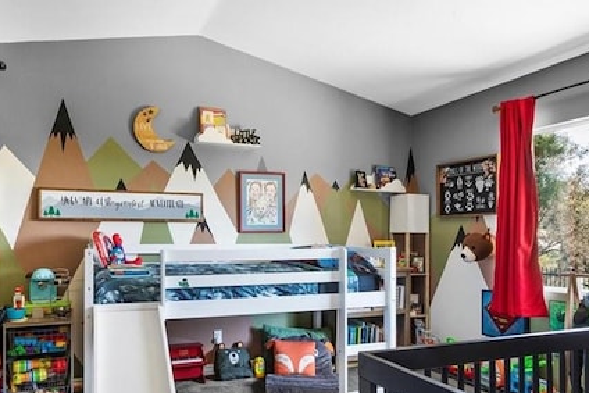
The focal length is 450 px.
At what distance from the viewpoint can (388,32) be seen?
317cm

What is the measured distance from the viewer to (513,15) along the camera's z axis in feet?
9.22

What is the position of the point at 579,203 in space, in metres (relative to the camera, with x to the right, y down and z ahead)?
(1.86, 0.06, 3.20)

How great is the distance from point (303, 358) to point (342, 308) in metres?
0.63

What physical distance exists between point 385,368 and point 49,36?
3.30 meters

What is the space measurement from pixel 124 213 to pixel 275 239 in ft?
4.26

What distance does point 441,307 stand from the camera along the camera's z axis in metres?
4.06

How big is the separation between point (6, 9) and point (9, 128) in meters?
0.83

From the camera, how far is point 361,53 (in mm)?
3522

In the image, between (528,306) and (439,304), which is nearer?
(528,306)

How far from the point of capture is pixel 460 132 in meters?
4.00

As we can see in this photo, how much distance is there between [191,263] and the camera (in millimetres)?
2878

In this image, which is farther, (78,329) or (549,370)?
(78,329)

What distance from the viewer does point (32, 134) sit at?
10.3ft

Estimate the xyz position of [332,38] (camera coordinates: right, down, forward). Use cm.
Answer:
(26, -112, 336)

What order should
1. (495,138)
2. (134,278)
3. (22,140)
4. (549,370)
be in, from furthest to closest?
1. (495,138)
2. (22,140)
3. (134,278)
4. (549,370)

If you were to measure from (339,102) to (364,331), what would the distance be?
205 centimetres

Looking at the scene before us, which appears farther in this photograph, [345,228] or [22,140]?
[345,228]

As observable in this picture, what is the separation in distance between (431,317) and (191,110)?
2.80m

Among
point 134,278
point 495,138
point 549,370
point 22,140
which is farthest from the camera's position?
point 495,138

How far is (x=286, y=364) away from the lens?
321 centimetres

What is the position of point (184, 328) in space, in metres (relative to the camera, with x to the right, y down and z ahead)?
(-0.89, 1.06, 3.45)

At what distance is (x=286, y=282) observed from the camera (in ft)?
9.10
